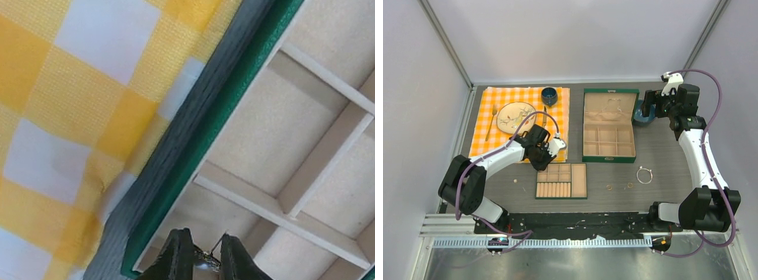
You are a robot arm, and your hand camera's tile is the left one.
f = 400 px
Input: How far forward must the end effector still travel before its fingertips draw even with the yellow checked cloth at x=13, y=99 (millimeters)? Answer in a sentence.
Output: Moving straight along its axis, the tool tip reaches the level of the yellow checked cloth at x=13, y=99 after 26 mm.
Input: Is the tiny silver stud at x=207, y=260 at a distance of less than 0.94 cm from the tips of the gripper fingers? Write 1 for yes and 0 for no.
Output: 0
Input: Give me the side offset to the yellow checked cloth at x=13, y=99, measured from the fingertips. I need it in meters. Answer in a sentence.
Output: The TCP must translate sideways to align with the yellow checked cloth at x=13, y=99, by 0.063 m left.
